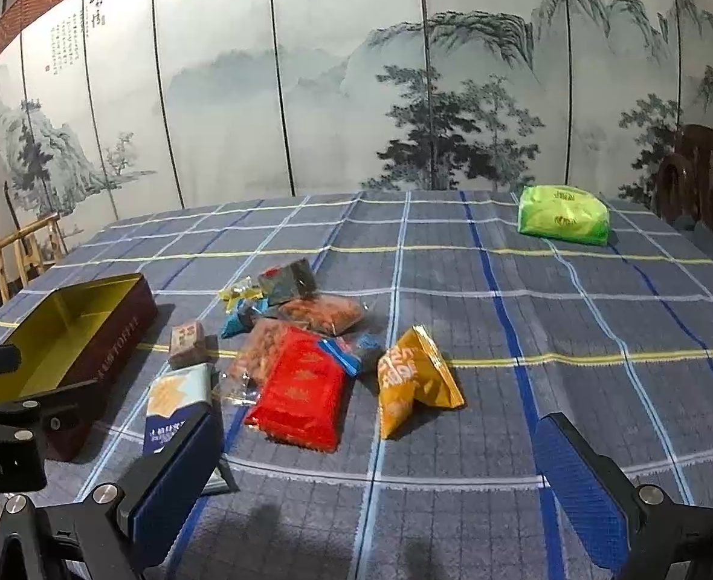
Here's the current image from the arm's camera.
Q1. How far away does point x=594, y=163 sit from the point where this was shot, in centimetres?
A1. 109.8 centimetres

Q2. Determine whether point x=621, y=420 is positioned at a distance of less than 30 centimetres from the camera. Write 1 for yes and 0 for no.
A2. 1

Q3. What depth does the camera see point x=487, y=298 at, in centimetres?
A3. 36.5 centimetres

